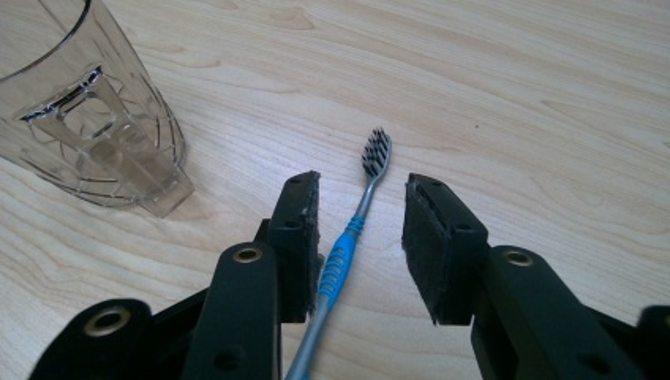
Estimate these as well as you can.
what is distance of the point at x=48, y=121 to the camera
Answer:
About 0.13 m
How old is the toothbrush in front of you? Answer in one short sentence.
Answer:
I can't tell its age from the photo.
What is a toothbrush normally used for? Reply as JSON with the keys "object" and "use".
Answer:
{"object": "toothbrush", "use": "cleaning teeth"}
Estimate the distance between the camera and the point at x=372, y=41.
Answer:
About 0.26 m
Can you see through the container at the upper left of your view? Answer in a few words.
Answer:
Yes, it's see-through.
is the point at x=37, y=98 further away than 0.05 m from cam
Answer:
Yes
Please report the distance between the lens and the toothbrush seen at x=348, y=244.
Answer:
About 0.18 m
